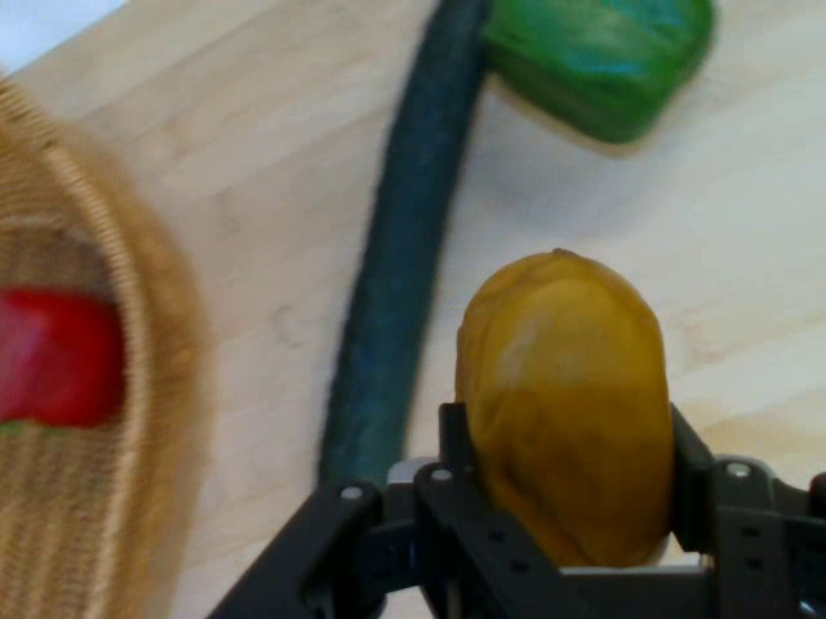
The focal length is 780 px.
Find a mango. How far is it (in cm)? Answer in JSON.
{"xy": [568, 408], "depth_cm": 15.0}
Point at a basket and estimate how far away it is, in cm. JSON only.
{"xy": [141, 387], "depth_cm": 31.2}
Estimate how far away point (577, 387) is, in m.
0.15
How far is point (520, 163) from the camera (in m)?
0.35
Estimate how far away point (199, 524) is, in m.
0.39
